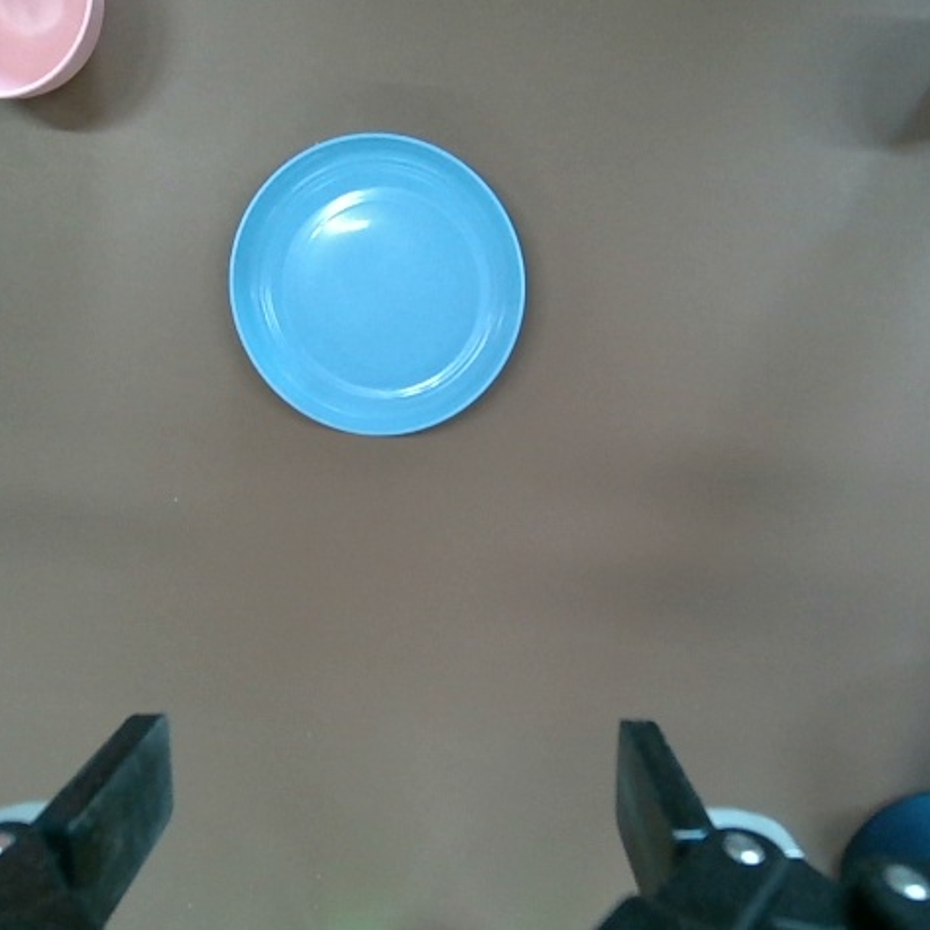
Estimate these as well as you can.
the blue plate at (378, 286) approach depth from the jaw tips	381 millimeters
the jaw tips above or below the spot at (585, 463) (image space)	below
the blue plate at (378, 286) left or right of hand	left
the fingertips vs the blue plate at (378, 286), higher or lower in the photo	lower
